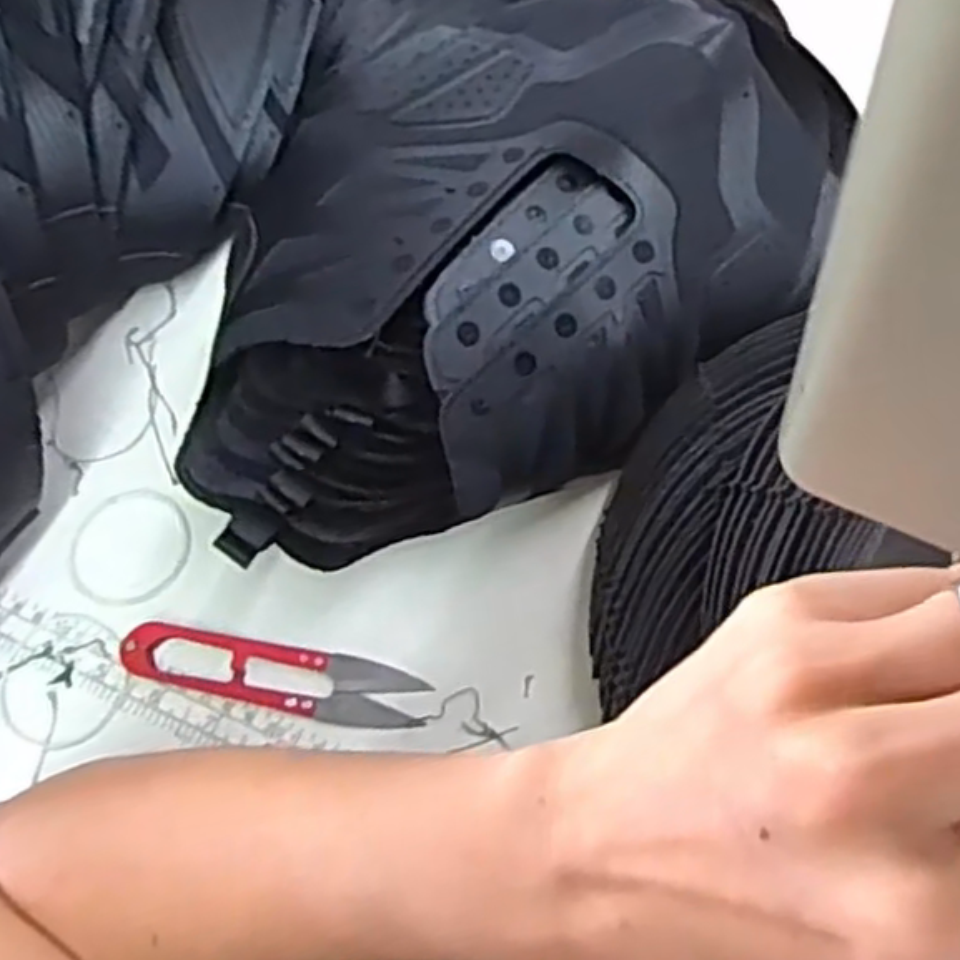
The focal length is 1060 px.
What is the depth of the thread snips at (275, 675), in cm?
41.4
